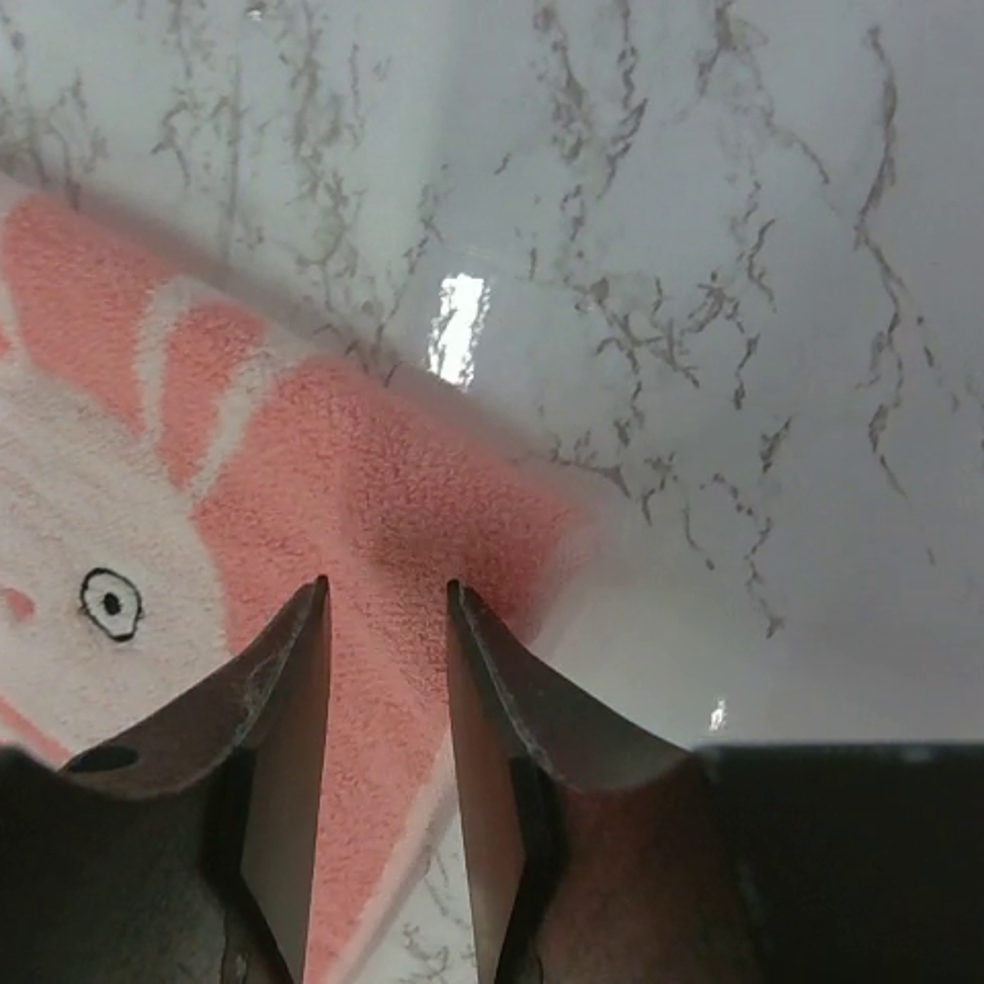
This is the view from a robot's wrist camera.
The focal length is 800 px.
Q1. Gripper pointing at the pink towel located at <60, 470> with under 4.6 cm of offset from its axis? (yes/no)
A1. No

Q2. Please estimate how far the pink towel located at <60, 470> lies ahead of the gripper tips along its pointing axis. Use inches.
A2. 2.1

